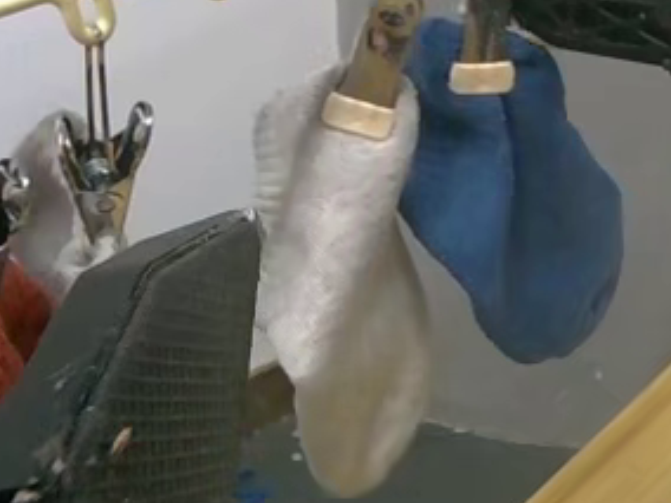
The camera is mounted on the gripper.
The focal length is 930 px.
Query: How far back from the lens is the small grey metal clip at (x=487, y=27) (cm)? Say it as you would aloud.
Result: Twenty-six centimetres
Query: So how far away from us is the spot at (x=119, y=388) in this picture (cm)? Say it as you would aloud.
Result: Seven centimetres
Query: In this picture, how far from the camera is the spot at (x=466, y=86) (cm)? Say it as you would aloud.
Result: Twenty-six centimetres
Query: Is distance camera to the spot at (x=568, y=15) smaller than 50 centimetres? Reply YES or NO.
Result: YES
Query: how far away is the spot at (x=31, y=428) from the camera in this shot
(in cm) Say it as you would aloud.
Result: Seven centimetres
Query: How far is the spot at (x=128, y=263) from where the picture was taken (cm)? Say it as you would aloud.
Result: Nine centimetres
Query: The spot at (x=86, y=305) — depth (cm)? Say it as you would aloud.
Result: Eight centimetres
